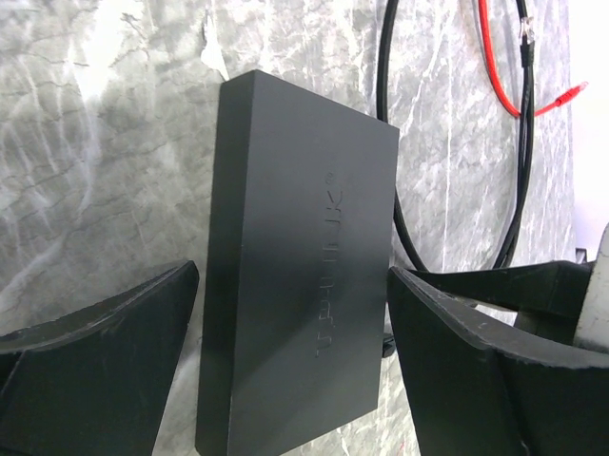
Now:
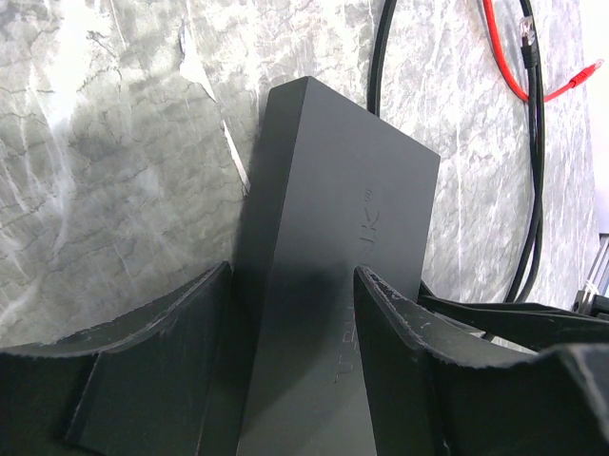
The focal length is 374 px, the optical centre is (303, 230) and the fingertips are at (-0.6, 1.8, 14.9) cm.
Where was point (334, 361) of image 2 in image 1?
[312, 337]
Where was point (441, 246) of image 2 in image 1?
[427, 244]
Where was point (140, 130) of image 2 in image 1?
[162, 108]
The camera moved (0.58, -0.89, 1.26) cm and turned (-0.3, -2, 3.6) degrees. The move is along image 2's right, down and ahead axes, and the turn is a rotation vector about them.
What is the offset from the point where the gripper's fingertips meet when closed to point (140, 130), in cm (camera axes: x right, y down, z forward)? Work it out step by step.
Same point in image 1: (162, 108)
Lens distortion: small
Without the rotation = (162, 108) rotated by (0.3, 2, -3.6) degrees = (169, 116)
Shift in x = 169 − 140 = 29 px
Pixels from centre = 169 − 303 = -134 px
Depth = (focal length × move right − pixels from centre × move ahead) ÷ shift = (374 × 0.58 − (-134) × 1.26) ÷ 29 = (216.92 − (-168.84)) ÷ 29 = 385.76 ÷ 29 = 13.3 cm
Right of the camera = (x − centre x) × depth ÷ focal length = (140 − 303) × 13.3 ÷ 374 = -5.8 cm
Down from the camera = (y − centre y) × depth ÷ focal length = (130 − 230) × 13.3 ÷ 374 = -3.6 cm
Offset = (right, down, depth) − fingertips = (-5.8, -3.6, 13.3) − (-0.6, 1.8, 14.9) = (-5.2, -5.4, -1.6) cm
Would closing now pinch that exact spot? no
